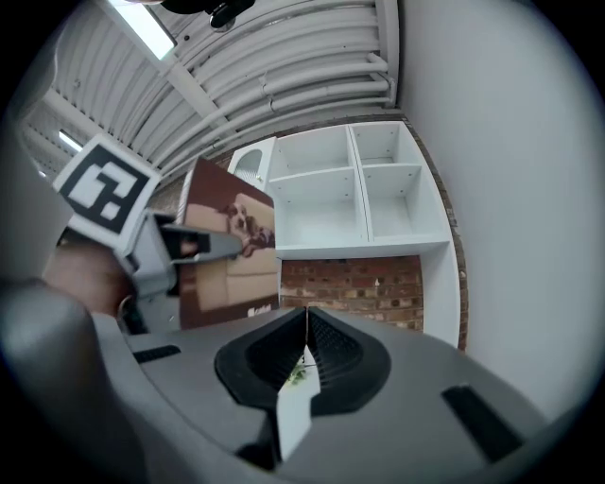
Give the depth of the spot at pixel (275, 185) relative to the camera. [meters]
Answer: 0.650 m.
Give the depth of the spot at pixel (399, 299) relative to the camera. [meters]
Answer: 0.600 m.
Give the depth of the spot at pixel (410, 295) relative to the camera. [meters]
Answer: 0.587 m.
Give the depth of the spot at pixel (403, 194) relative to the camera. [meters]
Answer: 0.644 m.
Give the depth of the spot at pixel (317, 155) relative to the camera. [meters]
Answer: 0.813 m.
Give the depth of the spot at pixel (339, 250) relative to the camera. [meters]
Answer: 0.503 m.
